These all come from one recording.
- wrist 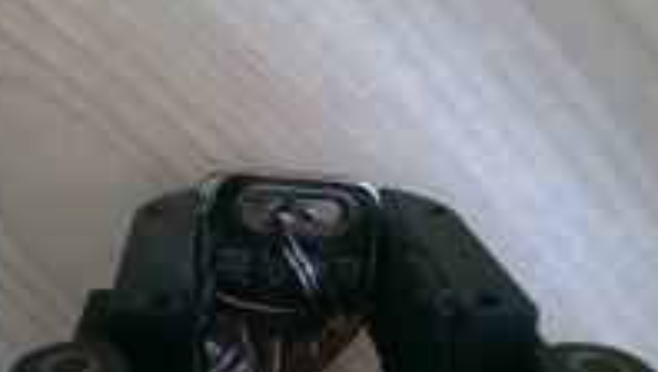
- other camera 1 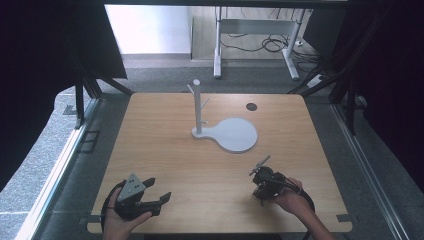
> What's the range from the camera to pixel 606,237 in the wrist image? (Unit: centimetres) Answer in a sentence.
The depth is 12.7 cm.
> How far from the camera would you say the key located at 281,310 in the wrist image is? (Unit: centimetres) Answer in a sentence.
It's 9.1 cm away.
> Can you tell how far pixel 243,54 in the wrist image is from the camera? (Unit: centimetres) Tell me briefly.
Somewhere near 11.7 cm.
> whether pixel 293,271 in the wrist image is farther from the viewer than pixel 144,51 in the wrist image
no
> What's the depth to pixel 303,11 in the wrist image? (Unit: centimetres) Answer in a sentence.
Pixel 303,11 in the wrist image sits about 11.9 cm away.
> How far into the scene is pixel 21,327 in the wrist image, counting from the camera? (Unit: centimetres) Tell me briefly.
11.2 cm from the camera.
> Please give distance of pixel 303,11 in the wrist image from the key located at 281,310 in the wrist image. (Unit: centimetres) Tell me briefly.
Straight line: 5.2 cm.
